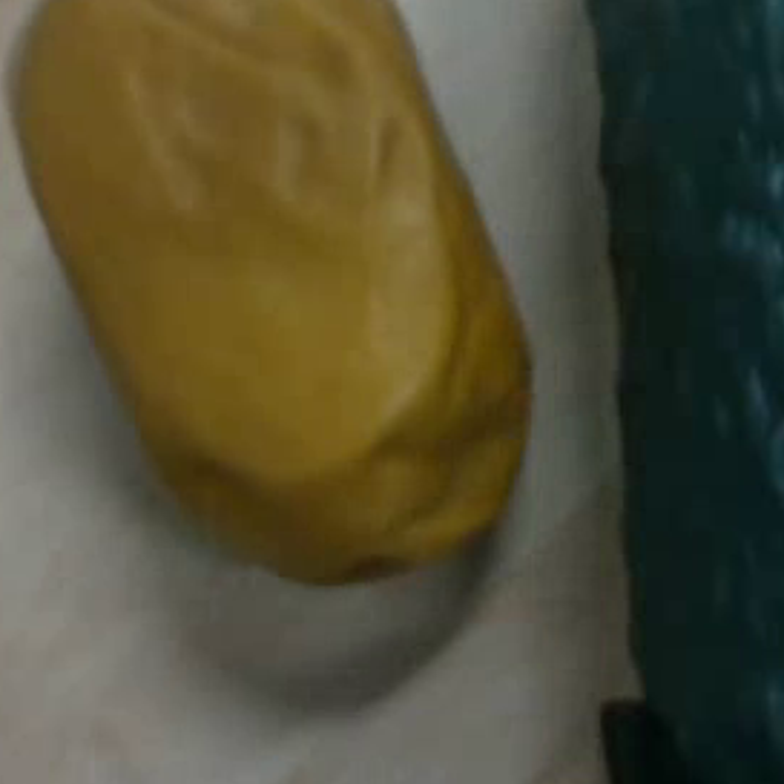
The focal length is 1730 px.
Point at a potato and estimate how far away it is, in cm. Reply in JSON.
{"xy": [268, 228], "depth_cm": 19.2}
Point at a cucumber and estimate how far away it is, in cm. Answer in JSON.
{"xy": [782, 371], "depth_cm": 15.4}
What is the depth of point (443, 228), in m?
0.197
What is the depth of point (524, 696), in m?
0.240
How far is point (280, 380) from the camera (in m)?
0.193
